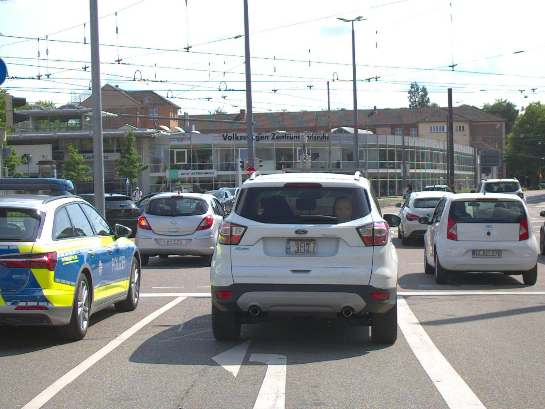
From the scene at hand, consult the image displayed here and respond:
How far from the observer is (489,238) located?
59.8ft

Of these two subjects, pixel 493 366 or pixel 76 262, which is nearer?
pixel 493 366

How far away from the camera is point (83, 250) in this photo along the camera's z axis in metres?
11.4

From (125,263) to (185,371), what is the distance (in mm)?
3697

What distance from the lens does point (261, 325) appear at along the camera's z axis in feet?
36.7

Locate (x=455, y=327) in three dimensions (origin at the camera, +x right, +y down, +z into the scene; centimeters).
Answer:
(206, 137, 1319)

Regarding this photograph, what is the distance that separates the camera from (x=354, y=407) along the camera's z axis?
8.22 m

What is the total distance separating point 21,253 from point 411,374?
12.2 feet

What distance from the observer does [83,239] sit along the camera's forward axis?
1244 centimetres

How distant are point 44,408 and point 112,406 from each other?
474 mm

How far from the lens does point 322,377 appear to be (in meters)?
9.53

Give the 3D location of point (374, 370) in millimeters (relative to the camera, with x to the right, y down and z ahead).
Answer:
(874, 1417, 10069)

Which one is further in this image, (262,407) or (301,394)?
(301,394)

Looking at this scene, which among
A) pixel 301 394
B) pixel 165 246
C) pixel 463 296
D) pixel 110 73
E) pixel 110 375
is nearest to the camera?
pixel 301 394

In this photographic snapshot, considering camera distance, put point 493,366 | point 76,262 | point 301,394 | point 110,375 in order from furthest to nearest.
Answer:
point 76,262 > point 493,366 > point 110,375 > point 301,394

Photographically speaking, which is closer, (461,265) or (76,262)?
(76,262)

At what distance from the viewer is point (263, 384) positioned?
9288mm

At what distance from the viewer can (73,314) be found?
36.1 feet

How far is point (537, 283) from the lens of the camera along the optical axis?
1846 cm

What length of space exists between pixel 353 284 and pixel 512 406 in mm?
2462

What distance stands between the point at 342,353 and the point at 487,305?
5189mm

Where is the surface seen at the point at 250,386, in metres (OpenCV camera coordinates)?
(-0.17, 1.40, 9.07)

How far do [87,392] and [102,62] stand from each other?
63.8 feet
